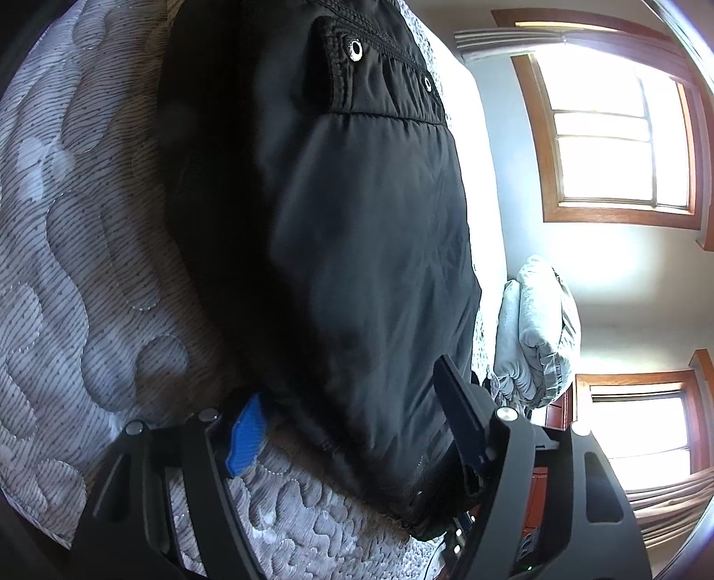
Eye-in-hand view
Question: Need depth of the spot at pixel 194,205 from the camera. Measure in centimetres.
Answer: ~7.0 cm

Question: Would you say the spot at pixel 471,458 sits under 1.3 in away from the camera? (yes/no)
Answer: No

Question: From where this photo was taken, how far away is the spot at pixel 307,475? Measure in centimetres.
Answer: ~12.9 cm

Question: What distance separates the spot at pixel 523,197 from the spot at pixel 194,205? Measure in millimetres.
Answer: ~2122 mm

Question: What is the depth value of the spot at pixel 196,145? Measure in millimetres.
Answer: ~67 mm

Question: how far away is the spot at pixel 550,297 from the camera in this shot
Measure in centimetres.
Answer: ~116.4 cm

